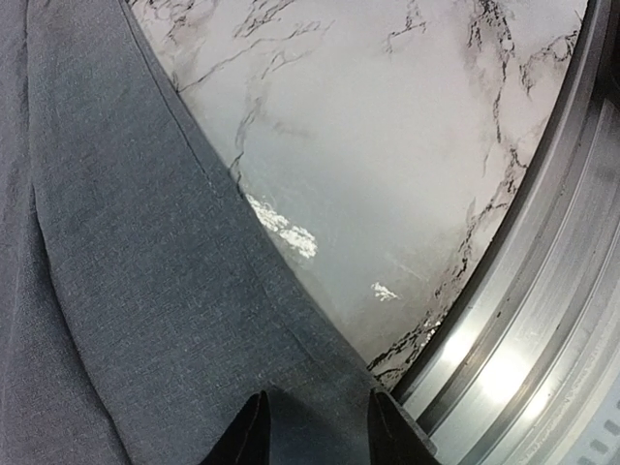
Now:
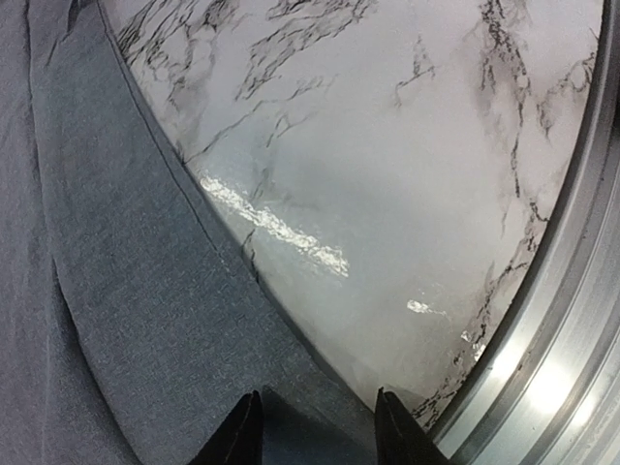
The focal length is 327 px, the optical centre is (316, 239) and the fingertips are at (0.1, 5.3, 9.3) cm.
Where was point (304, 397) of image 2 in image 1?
[285, 322]
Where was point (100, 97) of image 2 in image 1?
[98, 34]
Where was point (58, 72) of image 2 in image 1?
[58, 12]
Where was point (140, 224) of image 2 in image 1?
[128, 150]
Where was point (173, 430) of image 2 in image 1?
[141, 368]
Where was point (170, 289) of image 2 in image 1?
[150, 213]
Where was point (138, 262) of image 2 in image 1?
[120, 187]
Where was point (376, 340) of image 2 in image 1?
[358, 267]
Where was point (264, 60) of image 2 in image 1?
[266, 4]
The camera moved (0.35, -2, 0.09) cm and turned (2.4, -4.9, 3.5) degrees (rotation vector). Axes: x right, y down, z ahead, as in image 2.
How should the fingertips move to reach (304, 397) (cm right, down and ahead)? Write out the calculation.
Match in image 1: (285, 322)
Lens distortion: too large to triangulate
Depth ≈ 9.9 cm
Right of the camera ≈ -0.4 cm
Down from the camera ≈ 5.2 cm
Offset = (right, down, depth) − fingertips = (-0.4, 5.2, 9.9) − (0.1, 5.3, 9.3) = (-0.5, -0.1, 0.6) cm
Between the fingers? maybe
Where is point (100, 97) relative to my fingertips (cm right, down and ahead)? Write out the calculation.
Match in image 1: (98, 34)
Lens distortion: too large to triangulate
Depth ≈ 12.6 cm
Right of the camera ≈ -10.6 cm
Down from the camera ≈ -6.9 cm
Offset = (right, down, depth) − fingertips = (-10.6, -6.9, 12.6) − (0.1, 5.3, 9.3) = (-10.7, -12.2, 3.3) cm
Between the fingers? no
